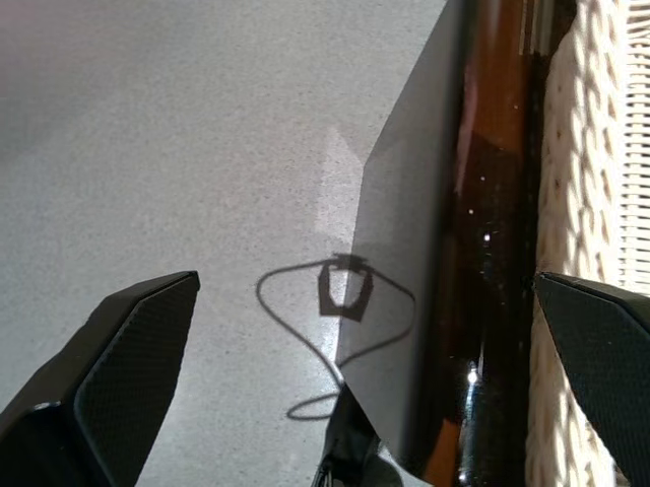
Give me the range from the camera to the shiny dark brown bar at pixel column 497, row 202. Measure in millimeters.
178 mm from the camera.
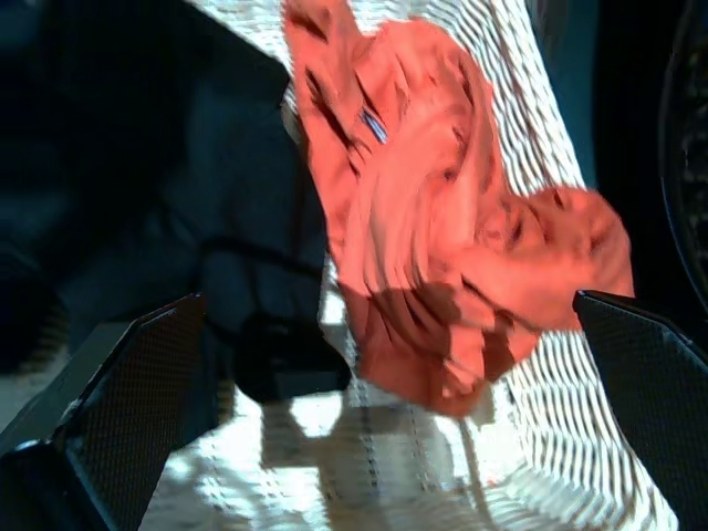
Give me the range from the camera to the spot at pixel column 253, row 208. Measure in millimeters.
174 mm from the camera.
